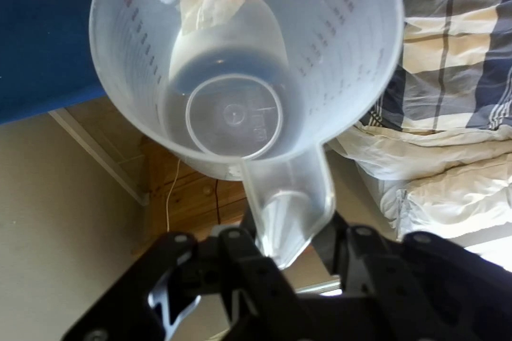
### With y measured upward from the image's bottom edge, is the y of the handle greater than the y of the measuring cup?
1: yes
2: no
2

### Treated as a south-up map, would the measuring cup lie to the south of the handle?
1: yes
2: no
1

